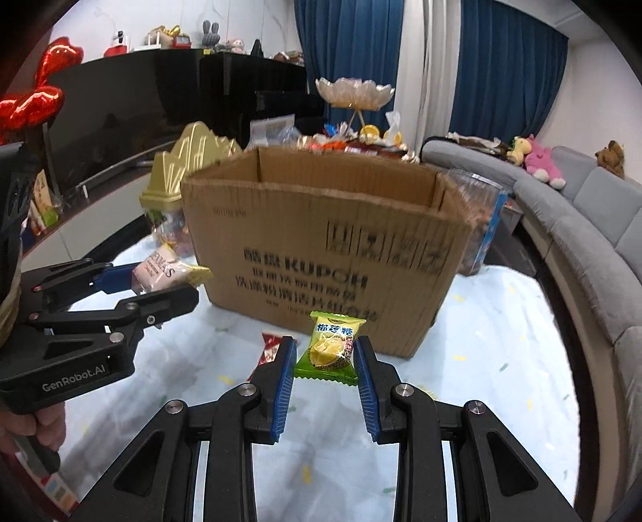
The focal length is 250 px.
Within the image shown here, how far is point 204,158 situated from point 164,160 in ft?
0.22

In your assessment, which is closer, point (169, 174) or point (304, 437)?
point (304, 437)

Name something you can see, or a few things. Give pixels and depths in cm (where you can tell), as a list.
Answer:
- green durian candy (329, 349): 10.9 cm
- pink packet (166, 273): 12.6 cm
- red snack packet (269, 348)
- box (321, 249): 17.3 cm
- clear container (479, 224)

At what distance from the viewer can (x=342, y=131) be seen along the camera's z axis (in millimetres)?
848

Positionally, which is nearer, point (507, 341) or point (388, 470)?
point (388, 470)

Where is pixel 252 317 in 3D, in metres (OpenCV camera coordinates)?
(-0.078, 0.044, 0.256)

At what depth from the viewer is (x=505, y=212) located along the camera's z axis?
124.7cm

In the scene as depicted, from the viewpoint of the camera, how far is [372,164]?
0.26 metres

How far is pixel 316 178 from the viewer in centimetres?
28.6

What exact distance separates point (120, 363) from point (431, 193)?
0.30 metres

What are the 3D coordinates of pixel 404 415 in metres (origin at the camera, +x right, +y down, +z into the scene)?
(0.025, 0.044, 0.066)

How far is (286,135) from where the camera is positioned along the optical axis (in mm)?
576

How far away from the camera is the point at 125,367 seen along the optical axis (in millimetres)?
73

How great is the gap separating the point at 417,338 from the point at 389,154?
39.0cm

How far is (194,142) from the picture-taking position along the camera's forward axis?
0.31m

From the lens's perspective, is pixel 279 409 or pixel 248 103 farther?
pixel 248 103

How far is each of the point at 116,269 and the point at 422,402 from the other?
190 millimetres

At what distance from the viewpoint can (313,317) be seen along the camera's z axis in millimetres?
131
